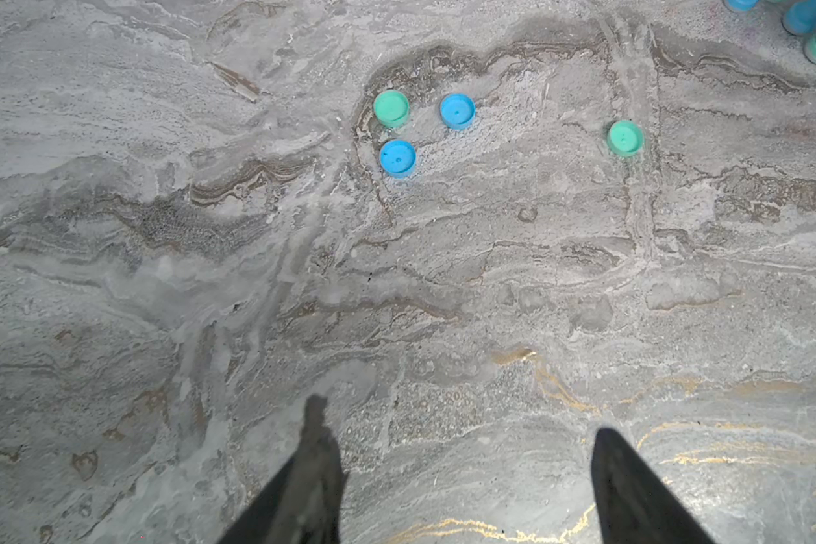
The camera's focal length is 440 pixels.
the teal round plastic cap at (391, 107) depth value (mm): 332
the blue cap at (456, 104) sideways distance from gripper (mm; positive means right): -7
TCP correction for the teal round plastic cap at (391, 107) (mm; positive means right and up): [-56, 2]
